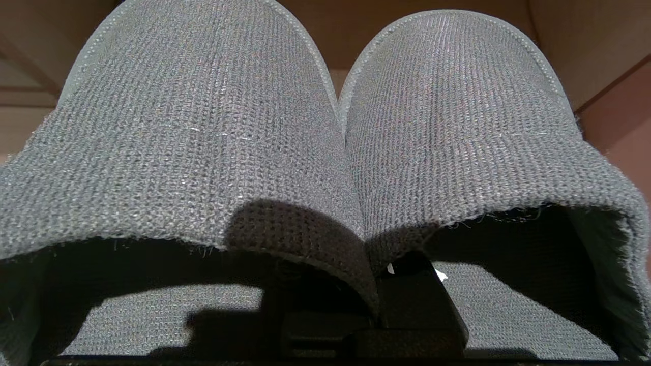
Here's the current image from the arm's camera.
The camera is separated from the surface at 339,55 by 0.731 meters.
